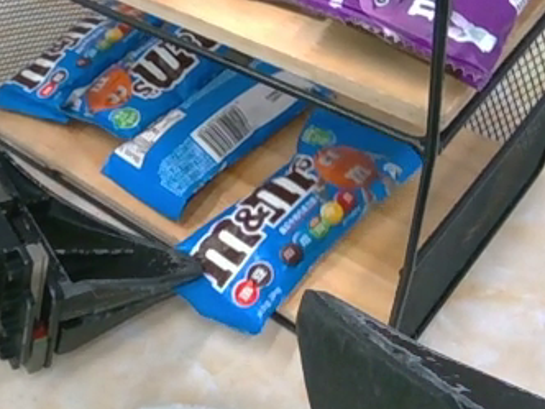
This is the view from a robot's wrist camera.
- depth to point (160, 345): 14.0 inches
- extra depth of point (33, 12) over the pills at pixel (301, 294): not in view
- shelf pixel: (453, 94)
